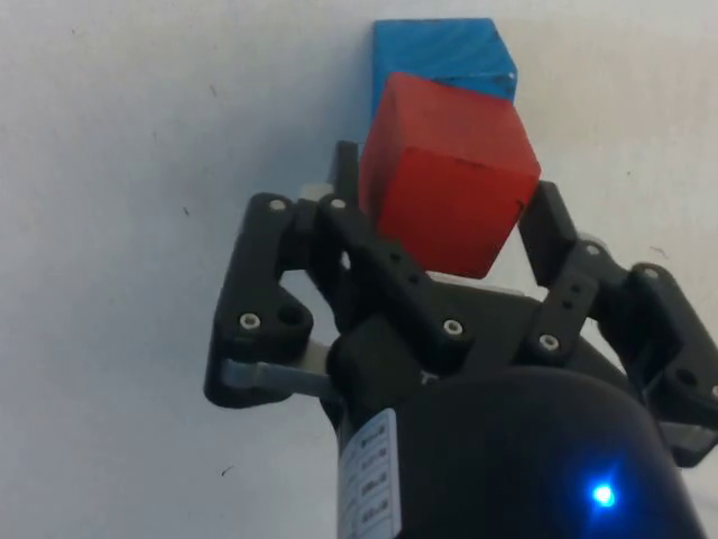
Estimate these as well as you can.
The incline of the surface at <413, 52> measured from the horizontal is 90°.
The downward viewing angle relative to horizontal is 48°.
